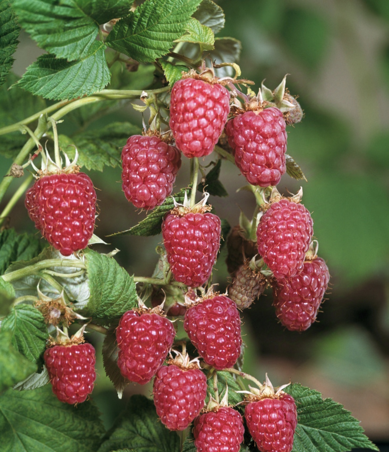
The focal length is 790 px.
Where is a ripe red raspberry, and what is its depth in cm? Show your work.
Pixel: (63, 209)
Edges: (53, 174), (74, 250)
Apparent size = √((74 − 53)² + (250 − 174)²) = 79 px
True size ≈ 2.5 cm
Depth = focal length × true size / apparent size = 790 × 2.5 / 79 = 25.0 cm
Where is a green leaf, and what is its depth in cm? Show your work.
Pixel: (68, 75)
Edges: (17, 85), (107, 68)
Apparent size = √((107 − 17)² + (85 − 68)²) = 92 px
True size ≈ 3.1 cm
Depth = focal length × true size / apparent size = 790 × 3.1 / 92 = 26.6 cm
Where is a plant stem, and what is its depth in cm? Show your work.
Pixel: (41, 266)
Edges: (2, 276), (83, 263)
Apparent size = √((83 − 2)² + (276 − 263)²) = 82 px
True size ≈ 2.8 cm
Depth = focal length × true size / apparent size = 790 × 2.8 / 82 = 27.0 cm
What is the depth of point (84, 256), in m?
0.257
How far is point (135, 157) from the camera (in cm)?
25.7
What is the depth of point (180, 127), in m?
0.242
